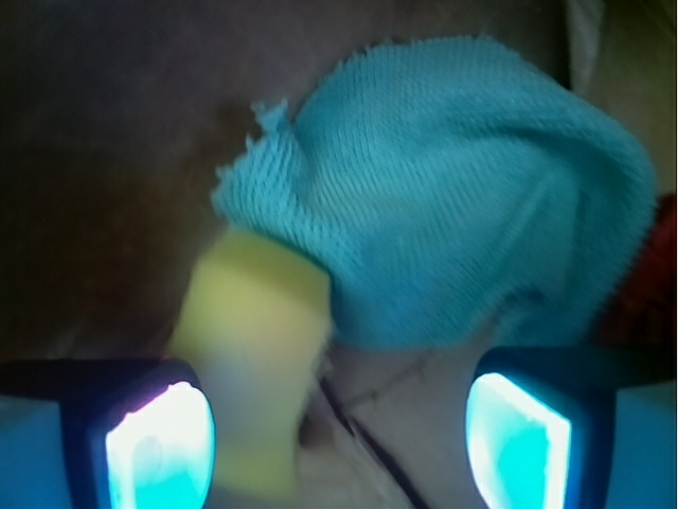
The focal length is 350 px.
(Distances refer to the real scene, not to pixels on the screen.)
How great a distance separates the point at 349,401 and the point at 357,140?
0.241 feet

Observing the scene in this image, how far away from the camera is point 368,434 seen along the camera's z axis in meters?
0.103

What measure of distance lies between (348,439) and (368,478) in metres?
0.014

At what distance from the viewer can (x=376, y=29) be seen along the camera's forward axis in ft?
0.281

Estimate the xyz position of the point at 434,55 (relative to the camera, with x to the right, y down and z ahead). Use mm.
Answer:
(27, -50, 83)

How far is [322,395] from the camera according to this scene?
0.339ft

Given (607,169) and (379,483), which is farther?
(379,483)

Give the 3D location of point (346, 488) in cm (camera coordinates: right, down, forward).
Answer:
(0.8, 7.2, 10.6)

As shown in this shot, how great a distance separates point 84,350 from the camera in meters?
0.099

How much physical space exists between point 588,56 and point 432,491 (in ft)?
0.395

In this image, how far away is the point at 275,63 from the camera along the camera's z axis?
3.40 inches

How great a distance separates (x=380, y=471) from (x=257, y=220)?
0.084 m

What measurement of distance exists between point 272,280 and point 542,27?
92 mm

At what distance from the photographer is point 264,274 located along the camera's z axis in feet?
0.229

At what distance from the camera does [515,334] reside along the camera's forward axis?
85 millimetres

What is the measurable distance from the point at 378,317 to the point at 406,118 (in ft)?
0.160

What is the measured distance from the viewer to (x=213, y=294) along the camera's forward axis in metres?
0.069

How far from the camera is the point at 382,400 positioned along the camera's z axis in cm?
10.2

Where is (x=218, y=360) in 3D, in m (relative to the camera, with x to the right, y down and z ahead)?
(-0.021, 0.021, 0.071)

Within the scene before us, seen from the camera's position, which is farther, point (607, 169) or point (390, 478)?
point (390, 478)
